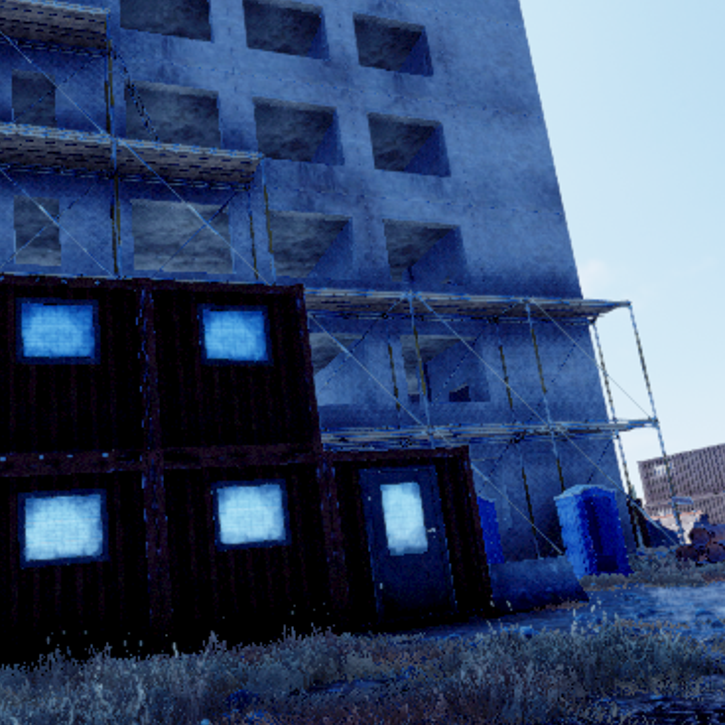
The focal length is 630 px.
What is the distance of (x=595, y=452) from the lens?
22.0 m

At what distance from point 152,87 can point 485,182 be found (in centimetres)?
1163

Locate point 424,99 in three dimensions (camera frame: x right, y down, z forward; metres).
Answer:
(1.92, -9.02, 23.98)

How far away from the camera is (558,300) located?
69.1ft

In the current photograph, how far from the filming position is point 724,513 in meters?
35.4

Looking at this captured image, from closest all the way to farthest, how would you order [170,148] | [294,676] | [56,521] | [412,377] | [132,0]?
1. [294,676]
2. [56,521]
3. [170,148]
4. [132,0]
5. [412,377]

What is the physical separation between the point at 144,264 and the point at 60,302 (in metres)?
15.0

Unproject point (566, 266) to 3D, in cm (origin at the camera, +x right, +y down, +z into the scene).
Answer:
(693, -316, 2420)

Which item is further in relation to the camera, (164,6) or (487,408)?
(164,6)

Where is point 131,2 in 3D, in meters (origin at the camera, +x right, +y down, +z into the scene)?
(-8.02, -12.09, 22.07)

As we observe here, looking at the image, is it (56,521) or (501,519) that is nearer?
(56,521)

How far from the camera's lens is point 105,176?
693 inches

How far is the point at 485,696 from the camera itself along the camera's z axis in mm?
3860

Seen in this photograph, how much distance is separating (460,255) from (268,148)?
26.7ft

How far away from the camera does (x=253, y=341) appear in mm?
9247

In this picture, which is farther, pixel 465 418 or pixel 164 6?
pixel 164 6

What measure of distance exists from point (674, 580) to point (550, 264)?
542 inches

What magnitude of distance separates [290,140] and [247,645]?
792 inches

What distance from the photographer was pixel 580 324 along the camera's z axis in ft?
76.2

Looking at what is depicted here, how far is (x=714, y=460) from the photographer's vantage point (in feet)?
119

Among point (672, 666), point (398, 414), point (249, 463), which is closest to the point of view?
point (672, 666)

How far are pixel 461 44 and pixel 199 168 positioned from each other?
41.2 feet

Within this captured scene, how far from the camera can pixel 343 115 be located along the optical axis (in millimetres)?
22210
